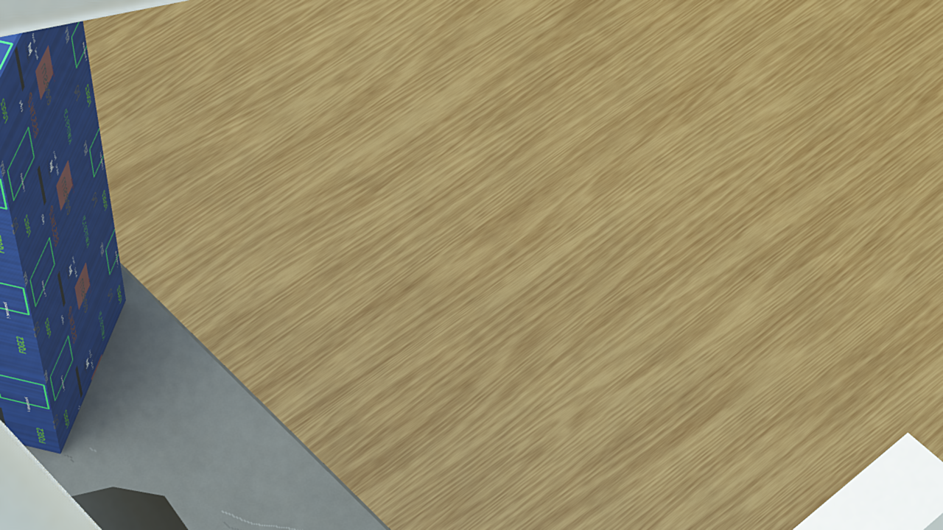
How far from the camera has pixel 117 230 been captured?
2.038 metres

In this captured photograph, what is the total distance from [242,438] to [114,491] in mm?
242

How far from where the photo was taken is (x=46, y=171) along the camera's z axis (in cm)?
77.3

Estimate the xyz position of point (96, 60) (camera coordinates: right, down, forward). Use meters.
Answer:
(-0.337, -0.184, 2.151)

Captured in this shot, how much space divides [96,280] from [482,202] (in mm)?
1220

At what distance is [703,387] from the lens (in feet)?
6.426

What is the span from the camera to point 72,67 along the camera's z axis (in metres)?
0.776

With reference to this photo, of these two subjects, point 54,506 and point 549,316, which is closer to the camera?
point 54,506

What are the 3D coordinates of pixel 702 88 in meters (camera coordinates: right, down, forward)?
(0.208, -0.159, 2.151)

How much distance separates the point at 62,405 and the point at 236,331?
113.1 centimetres

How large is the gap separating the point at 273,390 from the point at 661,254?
0.353 m

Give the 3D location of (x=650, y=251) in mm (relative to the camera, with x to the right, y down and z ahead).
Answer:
(153, -12, 2040)

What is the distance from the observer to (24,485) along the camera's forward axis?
476mm

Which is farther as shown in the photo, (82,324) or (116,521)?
(82,324)

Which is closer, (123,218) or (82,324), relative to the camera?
(82,324)

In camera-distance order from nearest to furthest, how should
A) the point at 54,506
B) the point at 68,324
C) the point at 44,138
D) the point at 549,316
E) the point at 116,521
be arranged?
1. the point at 54,506
2. the point at 116,521
3. the point at 44,138
4. the point at 68,324
5. the point at 549,316

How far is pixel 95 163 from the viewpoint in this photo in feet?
2.703

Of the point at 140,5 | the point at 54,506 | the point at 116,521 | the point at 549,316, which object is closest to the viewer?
the point at 140,5

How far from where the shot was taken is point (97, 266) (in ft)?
2.802

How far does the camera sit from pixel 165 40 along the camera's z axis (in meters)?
2.168

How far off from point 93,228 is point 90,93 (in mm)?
59

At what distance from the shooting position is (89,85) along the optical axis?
0.798 m
